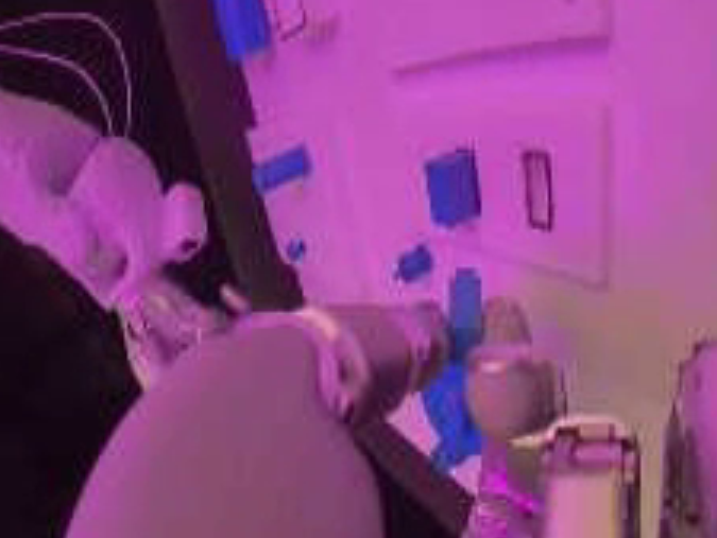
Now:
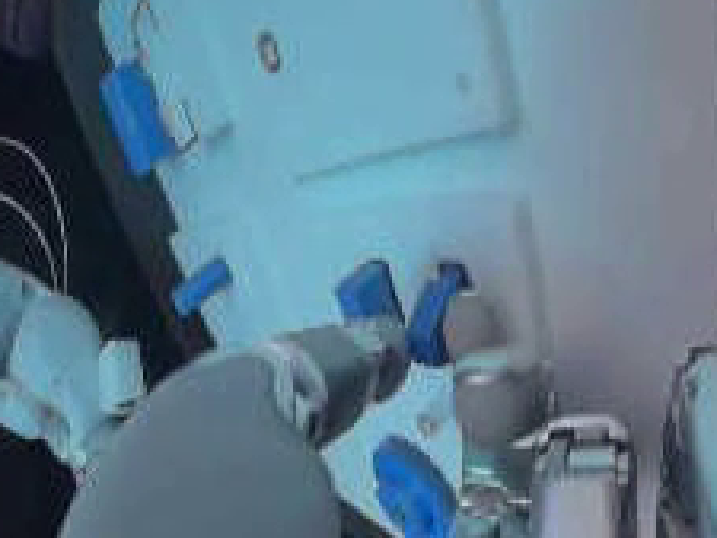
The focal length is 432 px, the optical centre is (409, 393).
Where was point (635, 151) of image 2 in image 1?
[704, 79]
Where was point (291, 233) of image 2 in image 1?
[379, 126]
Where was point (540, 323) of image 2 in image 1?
[607, 228]
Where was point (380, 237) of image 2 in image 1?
[467, 133]
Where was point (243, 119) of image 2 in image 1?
[351, 15]
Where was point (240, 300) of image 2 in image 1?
[314, 190]
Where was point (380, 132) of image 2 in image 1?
[488, 32]
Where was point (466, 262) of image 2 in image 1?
[549, 154]
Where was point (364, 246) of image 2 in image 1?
[451, 140]
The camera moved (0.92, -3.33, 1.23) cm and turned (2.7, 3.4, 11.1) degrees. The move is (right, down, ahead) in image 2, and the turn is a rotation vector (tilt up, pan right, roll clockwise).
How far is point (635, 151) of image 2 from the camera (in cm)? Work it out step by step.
Same point in image 1: (704, 79)
Lens distortion: too large to triangulate
Depth ≈ 8.3 cm
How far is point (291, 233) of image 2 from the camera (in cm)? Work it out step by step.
Same point in image 1: (379, 126)
Lens distortion: too large to triangulate
Depth ≈ 19.9 cm
